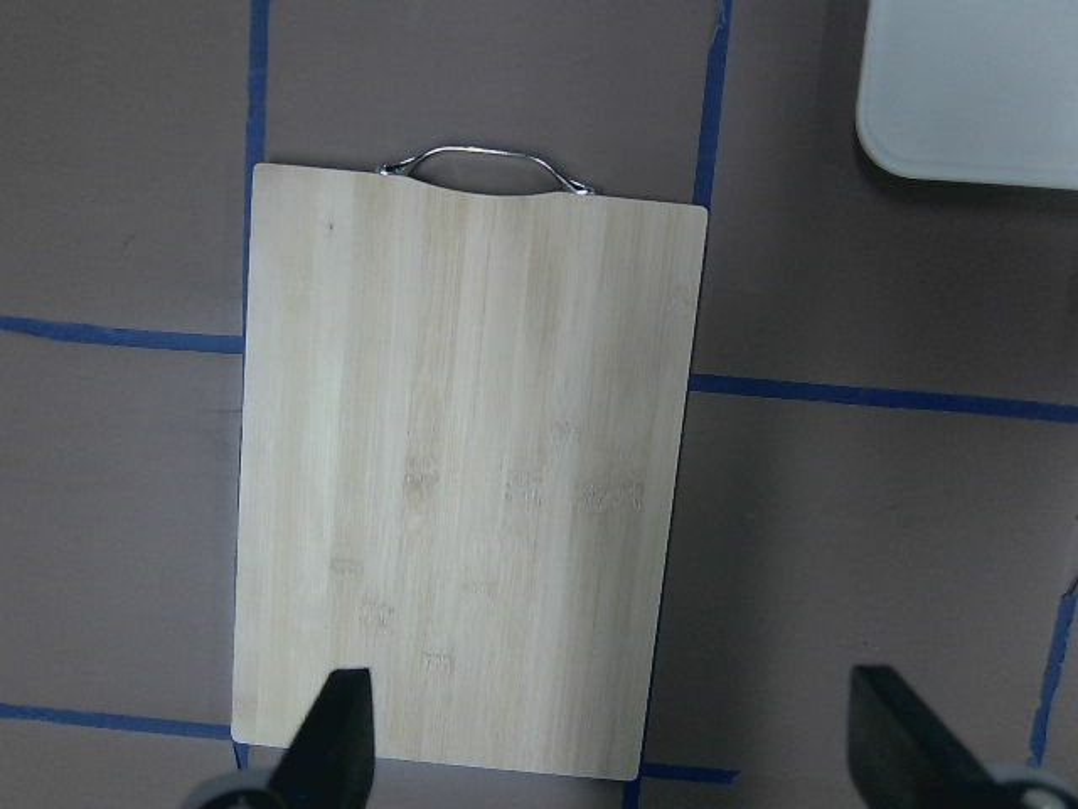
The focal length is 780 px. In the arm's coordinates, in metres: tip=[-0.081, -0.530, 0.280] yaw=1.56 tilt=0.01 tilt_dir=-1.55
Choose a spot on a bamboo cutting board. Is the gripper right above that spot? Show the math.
Bamboo cutting board: at (465, 371)
Going straight down, the gripper lands at: (573, 453)
Offset right in the image ≈ -0.059 m
Offset up in the image ≈ 0.047 m
Image right, in the arm's axes = (cos(yaw), sin(yaw)) = (cos(1.56), sin(1.56)) = (0.011, 1.000)
Image up, in the arm's axes = (-sin(yaw), cos(yaw)) = (-1.000, 0.011)
Move = offset right × image right + offset up × image up = -0.059 × (0.011, 1.000) + 0.047 × (-1.000, 0.011) = (-0.048, -0.058) m
New position = tip + move = (-0.081, -0.530) + (-0.048, -0.058) = (-0.129, -0.588) m
Length of the move = √((-0.048)² + (-0.058)²) = 0.075 m
Lined up (within 0.02 m)? 0.075 ≥ 0.02, so no
